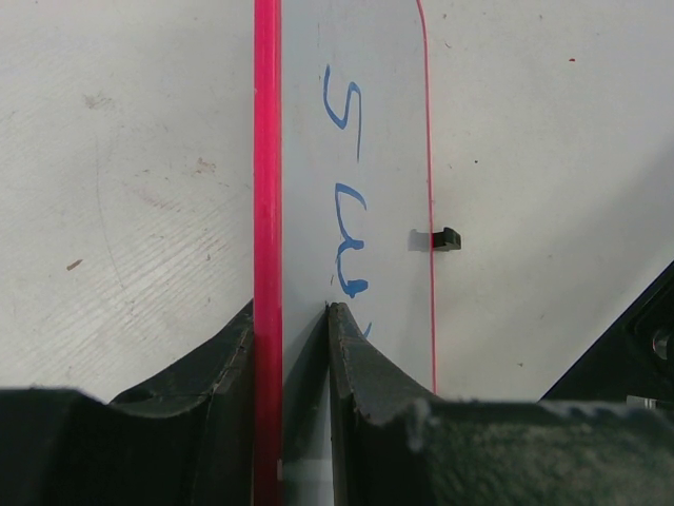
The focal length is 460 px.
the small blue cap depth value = Not in frame
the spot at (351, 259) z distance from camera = 175 millimeters
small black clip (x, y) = (444, 239)
